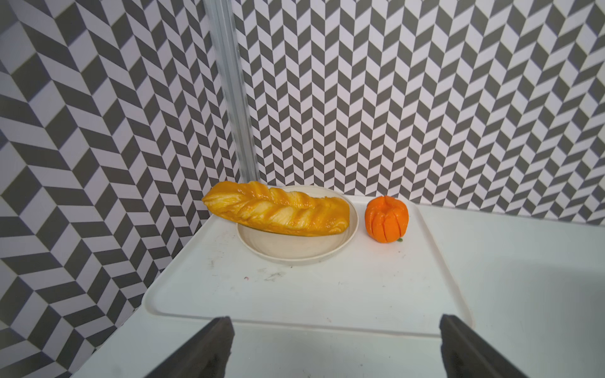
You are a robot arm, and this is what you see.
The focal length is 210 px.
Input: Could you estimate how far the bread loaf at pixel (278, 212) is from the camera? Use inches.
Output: Approx. 12.7 in.
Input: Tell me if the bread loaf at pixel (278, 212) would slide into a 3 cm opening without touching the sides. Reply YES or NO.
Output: NO.
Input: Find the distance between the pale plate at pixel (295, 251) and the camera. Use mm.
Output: Approx. 320 mm.
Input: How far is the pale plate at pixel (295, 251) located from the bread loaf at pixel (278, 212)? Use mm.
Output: Approx. 61 mm.
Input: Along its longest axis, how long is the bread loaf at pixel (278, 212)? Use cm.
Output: Approx. 23.0 cm.
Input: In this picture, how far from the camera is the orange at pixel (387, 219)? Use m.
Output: Approx. 0.324 m.
